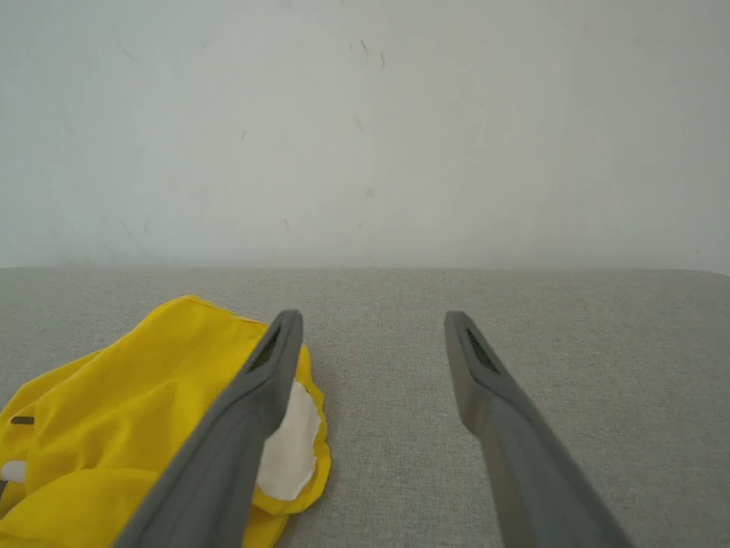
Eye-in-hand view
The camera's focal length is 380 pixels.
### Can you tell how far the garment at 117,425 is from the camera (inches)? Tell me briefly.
The z-distance from the camera to the garment at 117,425 is 6.6 in.

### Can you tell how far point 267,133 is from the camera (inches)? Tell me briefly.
The z-distance from the camera to point 267,133 is 17.9 in.

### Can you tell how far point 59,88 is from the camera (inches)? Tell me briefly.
The z-distance from the camera to point 59,88 is 18.0 in.

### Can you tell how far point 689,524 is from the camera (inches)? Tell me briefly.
The z-distance from the camera to point 689,524 is 7.2 in.

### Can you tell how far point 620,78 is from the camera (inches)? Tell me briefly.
The z-distance from the camera to point 620,78 is 14.2 in.

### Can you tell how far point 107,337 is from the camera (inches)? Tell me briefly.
The z-distance from the camera to point 107,337 is 13.4 in.

